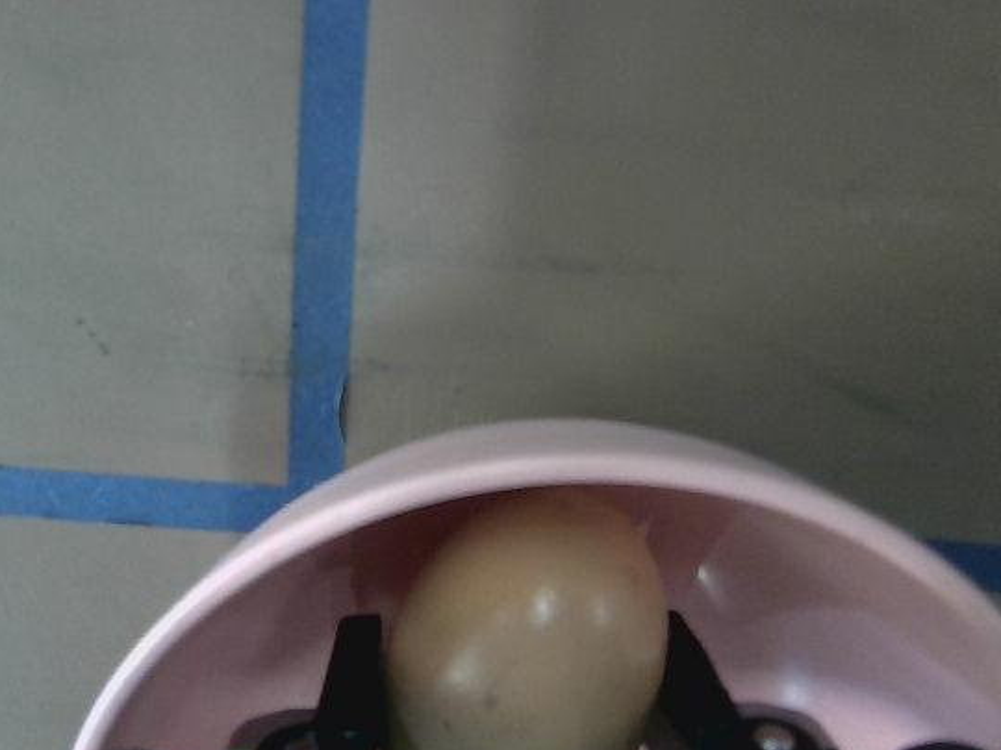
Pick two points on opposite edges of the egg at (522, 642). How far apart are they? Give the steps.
Physical size ≈ 4.5 cm
Endpoints: (388, 642), (666, 642)
Size in the image = 666 - 388 = 278 px
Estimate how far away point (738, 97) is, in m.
0.14
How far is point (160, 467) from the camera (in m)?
0.15
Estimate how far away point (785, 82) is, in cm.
13.4
